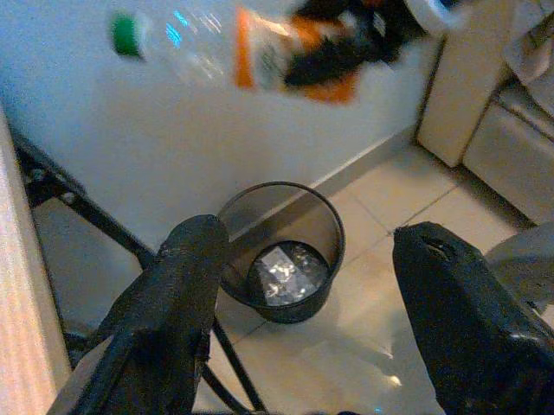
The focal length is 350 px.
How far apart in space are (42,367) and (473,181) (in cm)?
101.5

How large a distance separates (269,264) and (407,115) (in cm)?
53.5

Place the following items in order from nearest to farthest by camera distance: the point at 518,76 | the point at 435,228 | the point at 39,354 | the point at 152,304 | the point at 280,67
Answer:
the point at 152,304 → the point at 435,228 → the point at 39,354 → the point at 280,67 → the point at 518,76

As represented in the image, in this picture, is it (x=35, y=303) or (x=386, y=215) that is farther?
(x=386, y=215)

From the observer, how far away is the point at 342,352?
83.1 cm

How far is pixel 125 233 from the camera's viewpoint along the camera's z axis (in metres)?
0.50

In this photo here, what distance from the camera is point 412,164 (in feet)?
3.24

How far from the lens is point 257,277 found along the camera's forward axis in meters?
0.86

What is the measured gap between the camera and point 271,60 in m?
0.24

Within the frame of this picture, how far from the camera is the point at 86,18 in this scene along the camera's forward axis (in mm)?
347

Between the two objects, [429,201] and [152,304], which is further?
[429,201]

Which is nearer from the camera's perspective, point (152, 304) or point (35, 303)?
point (152, 304)

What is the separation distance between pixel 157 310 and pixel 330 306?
0.84 metres

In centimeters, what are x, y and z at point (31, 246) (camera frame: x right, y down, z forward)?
(-14.3, 2.0, 20.0)

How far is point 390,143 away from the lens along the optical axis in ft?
3.17

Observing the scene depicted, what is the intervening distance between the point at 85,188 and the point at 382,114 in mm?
674

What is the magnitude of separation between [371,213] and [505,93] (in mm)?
400

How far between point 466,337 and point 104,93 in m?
0.45

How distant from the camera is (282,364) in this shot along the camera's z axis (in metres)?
0.83

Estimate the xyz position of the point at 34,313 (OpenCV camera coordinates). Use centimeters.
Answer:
(-12.2, 5.0, 17.2)

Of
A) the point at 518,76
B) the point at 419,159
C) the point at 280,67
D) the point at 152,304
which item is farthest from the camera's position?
the point at 419,159

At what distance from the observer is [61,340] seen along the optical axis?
0.570 feet

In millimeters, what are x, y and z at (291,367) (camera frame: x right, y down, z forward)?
(22, 365, 823)
